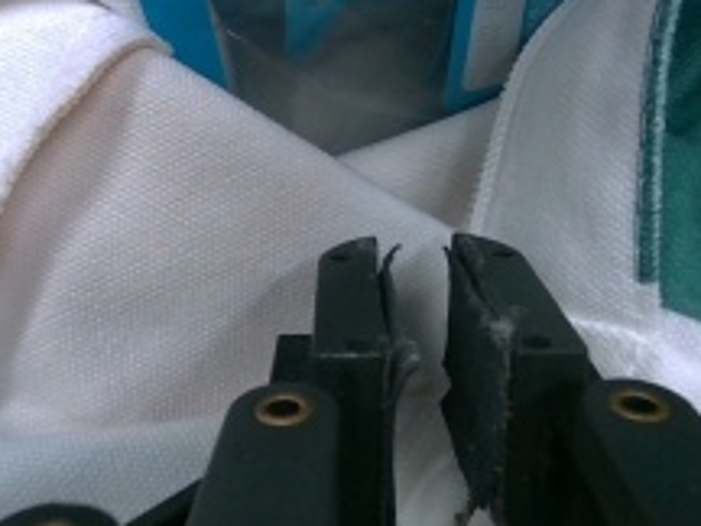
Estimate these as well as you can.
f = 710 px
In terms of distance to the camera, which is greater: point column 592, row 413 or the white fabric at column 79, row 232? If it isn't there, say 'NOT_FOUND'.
It's the white fabric at column 79, row 232.
